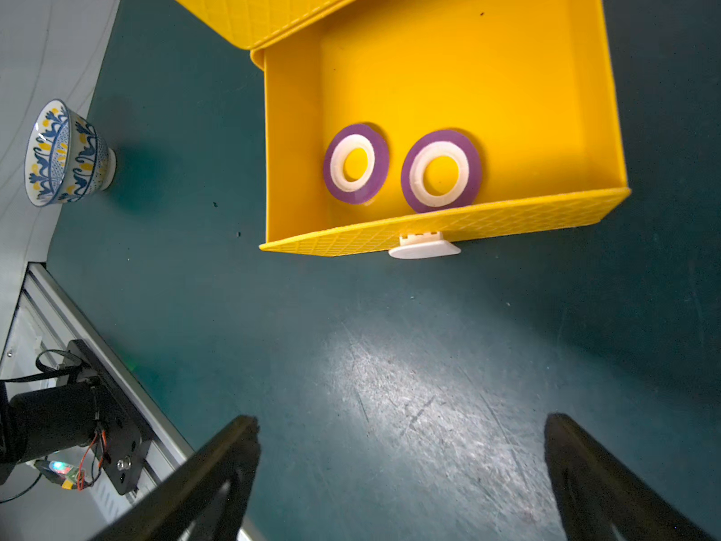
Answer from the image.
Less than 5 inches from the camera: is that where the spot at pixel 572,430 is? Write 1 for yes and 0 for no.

1

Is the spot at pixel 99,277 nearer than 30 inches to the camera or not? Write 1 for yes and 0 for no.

1

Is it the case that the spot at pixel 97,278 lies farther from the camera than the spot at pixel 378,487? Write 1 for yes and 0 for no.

1

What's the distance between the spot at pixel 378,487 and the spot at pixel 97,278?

about 16.9 inches

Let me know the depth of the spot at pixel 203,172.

about 13.3 inches

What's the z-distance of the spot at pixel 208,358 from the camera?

about 12.1 inches

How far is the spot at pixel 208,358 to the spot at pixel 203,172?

about 7.1 inches

